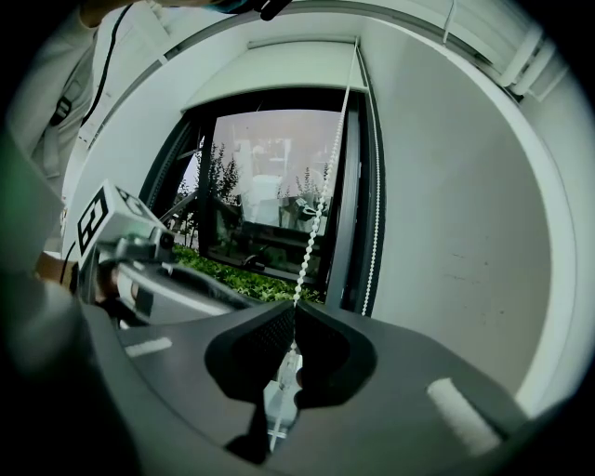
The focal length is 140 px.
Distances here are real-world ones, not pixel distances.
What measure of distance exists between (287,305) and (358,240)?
21.8cm

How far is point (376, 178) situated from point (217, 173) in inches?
29.60

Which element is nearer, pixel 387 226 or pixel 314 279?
pixel 387 226

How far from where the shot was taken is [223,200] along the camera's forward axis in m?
0.692

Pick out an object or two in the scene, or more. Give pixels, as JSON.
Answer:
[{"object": "bead chain", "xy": [321, 201]}]

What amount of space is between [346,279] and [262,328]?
0.229 m

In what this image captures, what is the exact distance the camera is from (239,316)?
0.069 metres

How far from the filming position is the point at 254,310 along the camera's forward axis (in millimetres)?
82

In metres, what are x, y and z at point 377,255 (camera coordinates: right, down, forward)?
(0.139, 0.035, 0.225)

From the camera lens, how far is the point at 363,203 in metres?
0.270

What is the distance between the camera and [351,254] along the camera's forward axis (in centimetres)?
27.2

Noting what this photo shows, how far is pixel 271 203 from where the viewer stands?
0.643 metres

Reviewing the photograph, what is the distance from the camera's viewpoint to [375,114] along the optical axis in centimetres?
27.4

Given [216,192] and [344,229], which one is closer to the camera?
[344,229]

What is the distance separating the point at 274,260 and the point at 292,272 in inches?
4.40

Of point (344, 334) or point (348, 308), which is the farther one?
point (348, 308)

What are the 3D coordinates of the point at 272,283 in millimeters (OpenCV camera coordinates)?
(-153, 286, 806)

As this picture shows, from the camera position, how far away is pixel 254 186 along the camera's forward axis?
25.09 inches
